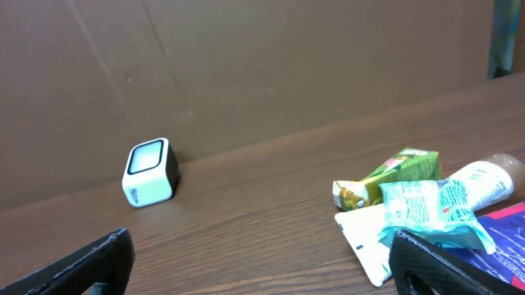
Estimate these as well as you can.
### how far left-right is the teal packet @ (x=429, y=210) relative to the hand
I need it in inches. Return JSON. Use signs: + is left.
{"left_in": -5.7}

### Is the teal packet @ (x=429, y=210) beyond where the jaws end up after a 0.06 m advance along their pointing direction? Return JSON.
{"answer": true}

